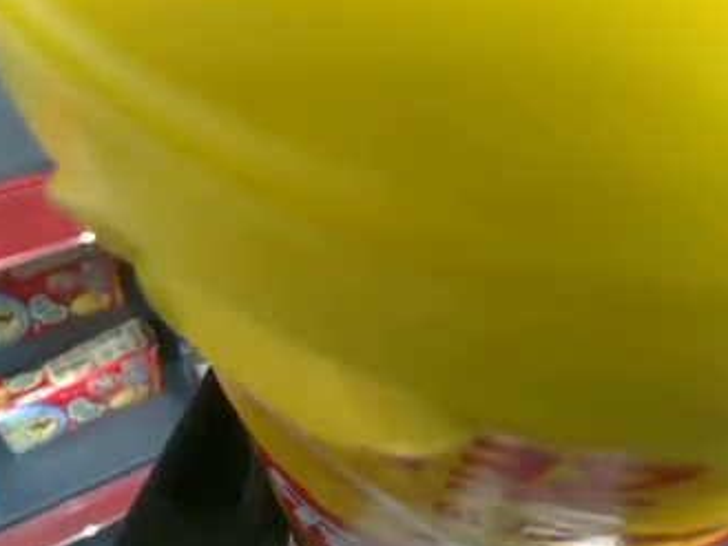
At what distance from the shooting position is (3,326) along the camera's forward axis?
2.277 ft

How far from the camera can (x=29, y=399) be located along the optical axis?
623mm

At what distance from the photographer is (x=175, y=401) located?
0.738 metres

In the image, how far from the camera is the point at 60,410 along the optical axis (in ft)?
2.156

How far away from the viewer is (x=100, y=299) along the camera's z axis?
2.412ft

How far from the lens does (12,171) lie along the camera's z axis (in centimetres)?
35.9

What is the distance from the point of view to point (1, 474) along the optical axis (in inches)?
26.10

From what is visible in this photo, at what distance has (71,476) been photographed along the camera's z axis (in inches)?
26.66

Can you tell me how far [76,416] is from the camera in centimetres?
68.0
